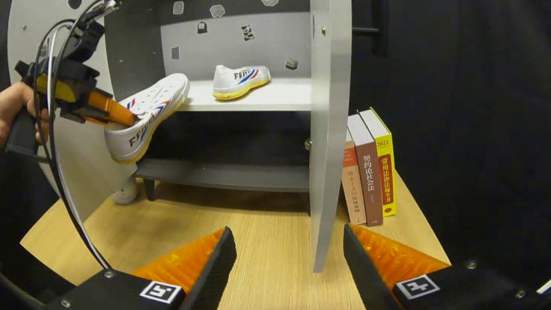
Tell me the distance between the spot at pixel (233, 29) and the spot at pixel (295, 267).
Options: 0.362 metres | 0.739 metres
0.739 metres
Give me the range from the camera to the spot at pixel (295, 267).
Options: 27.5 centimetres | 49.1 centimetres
49.1 centimetres
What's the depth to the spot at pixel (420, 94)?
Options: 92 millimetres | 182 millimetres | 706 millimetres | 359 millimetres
706 millimetres
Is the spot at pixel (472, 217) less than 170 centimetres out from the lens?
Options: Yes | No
Yes
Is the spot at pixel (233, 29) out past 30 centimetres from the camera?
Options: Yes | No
Yes
